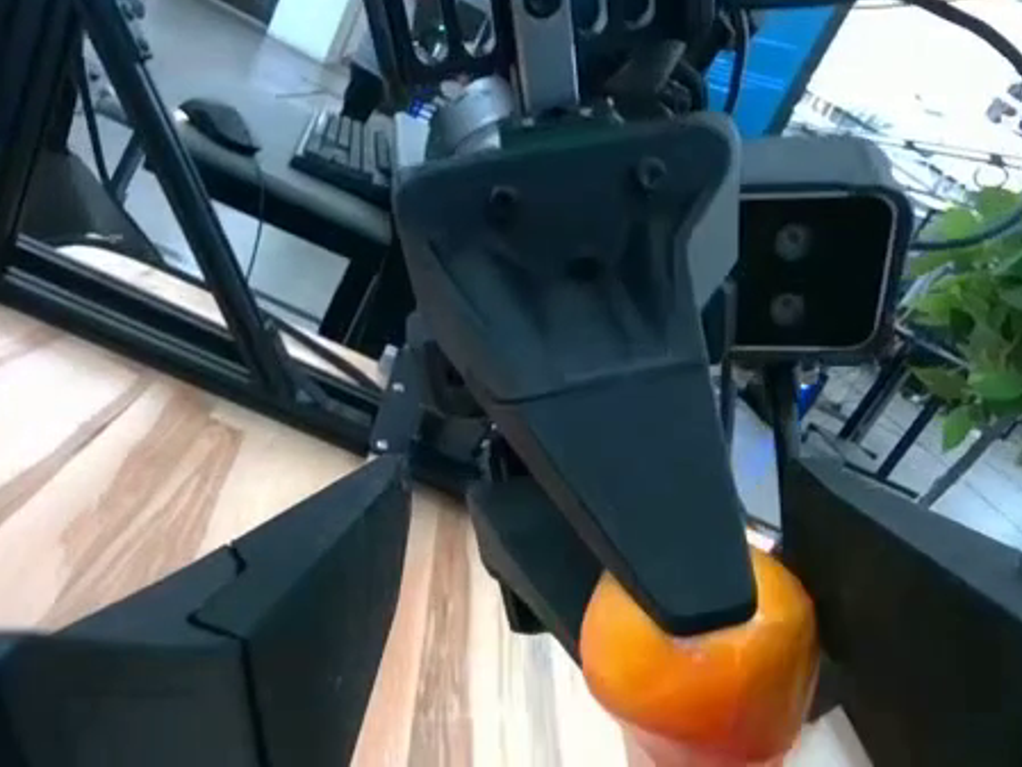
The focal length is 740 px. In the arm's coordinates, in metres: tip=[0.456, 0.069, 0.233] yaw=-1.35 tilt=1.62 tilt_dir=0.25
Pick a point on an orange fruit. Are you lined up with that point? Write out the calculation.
Orange fruit: pixel (706, 690)
Spot straight below the gripper: (599, 487)
Offset right in the picture ~ 0.014 m
Offset up in the picture ~ -0.029 m
Picture right, in the arm's axes = (cos(yaw), sin(yaw)) = (cos(-1.35), sin(-1.35)) = (0.219, -0.976)
Picture up, in the arm's axes = (-sin(yaw), cos(yaw)) = (0.976, 0.219)
Move = offset right * picture right + offset up * picture up = 0.014 * (0.219, -0.976) + (-0.029) * (0.976, 0.219) = (-0.025, -0.020) m
New position = tip + move = (0.456, 0.069) + (-0.025, -0.020) = (0.431, 0.049) m
Length of the move = sqrt((-0.025)**2 + (-0.020)**2) = 0.032 m
Lined up (within 0.02 m)? 0.032 >= 0.02, so no
